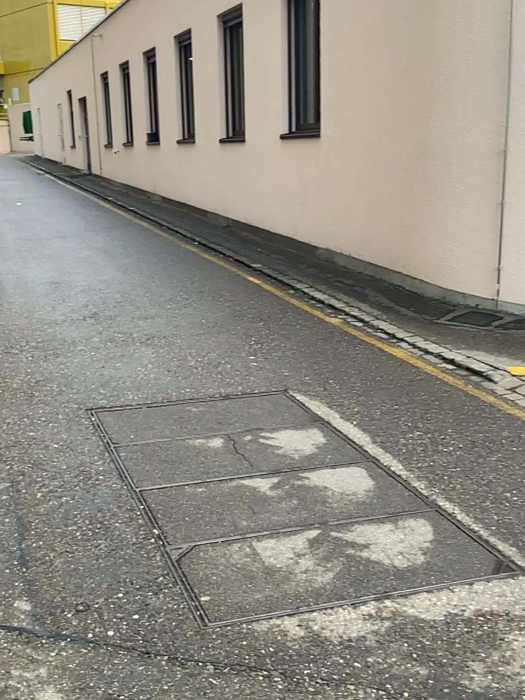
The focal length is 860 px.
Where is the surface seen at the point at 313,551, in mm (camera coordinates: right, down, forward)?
(189, 752, 3234)

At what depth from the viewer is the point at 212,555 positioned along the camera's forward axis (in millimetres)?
3184

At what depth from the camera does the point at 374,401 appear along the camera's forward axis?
4946 millimetres

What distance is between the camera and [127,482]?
150 inches

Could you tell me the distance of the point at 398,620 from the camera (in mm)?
2796

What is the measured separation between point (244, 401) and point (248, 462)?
870mm

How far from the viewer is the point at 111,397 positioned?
492cm

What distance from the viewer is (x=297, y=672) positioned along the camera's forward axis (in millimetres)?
2499

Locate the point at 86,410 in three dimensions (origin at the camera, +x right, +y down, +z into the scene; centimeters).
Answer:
(-97, 33, 472)

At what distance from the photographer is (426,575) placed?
3.08m

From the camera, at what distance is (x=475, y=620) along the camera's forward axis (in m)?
2.81

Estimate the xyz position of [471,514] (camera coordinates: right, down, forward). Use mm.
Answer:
(849, 673, 3565)

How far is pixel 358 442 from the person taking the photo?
434cm
